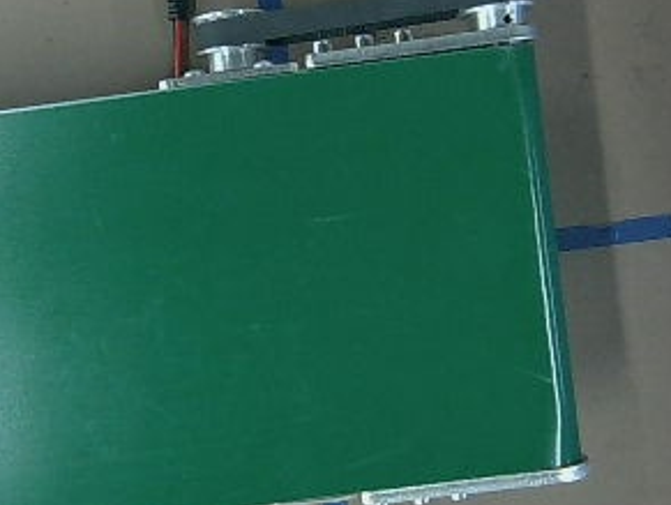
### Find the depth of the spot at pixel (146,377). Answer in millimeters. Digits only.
373

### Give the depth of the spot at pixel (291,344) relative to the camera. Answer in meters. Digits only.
0.374

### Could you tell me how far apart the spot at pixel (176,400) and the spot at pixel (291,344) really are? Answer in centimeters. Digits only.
4.5

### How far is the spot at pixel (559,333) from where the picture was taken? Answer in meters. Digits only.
0.377

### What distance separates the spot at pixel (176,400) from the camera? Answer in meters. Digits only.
0.374

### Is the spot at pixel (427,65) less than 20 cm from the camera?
No

